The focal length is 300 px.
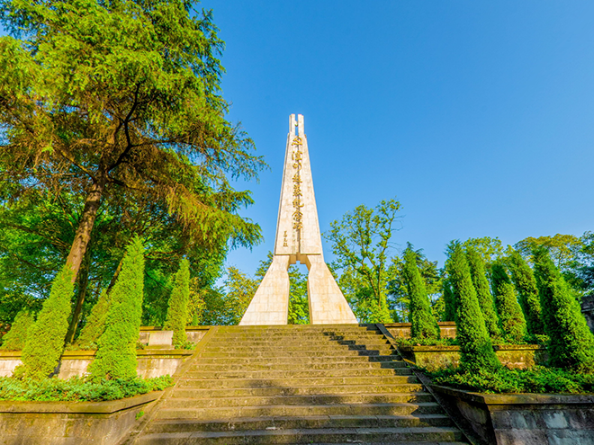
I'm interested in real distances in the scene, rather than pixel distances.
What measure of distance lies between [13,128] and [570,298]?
1359 centimetres

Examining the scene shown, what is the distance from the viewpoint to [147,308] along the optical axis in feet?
53.8

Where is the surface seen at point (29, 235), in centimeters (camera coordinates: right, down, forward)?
(-1176, 57, 1250)

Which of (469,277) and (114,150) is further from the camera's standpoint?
(114,150)

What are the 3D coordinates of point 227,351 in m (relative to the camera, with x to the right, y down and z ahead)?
(-2.05, 3.74, 8.34)

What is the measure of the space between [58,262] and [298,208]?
11044 millimetres

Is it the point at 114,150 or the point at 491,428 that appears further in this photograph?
the point at 114,150

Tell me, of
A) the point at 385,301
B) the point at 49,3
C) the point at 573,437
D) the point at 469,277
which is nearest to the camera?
the point at 573,437

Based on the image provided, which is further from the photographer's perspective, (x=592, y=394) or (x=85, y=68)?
(x=85, y=68)

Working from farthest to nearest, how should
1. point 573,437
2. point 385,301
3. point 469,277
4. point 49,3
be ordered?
point 385,301 > point 49,3 > point 469,277 > point 573,437

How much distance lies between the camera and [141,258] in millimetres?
6379

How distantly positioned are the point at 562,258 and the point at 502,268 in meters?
24.7

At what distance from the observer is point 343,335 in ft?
31.2

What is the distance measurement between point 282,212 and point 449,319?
8.84 meters

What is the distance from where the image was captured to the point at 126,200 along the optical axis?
10.9 meters

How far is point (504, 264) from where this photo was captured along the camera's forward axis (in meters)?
9.13

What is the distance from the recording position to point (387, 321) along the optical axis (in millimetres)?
15951

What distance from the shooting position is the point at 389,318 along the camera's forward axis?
1612cm

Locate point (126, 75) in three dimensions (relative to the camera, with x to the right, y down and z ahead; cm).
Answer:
(-438, -374, 748)

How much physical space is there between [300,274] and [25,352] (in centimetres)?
2019

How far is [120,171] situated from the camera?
32.3ft

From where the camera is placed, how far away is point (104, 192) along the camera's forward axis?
10536 mm

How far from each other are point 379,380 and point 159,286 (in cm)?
1176
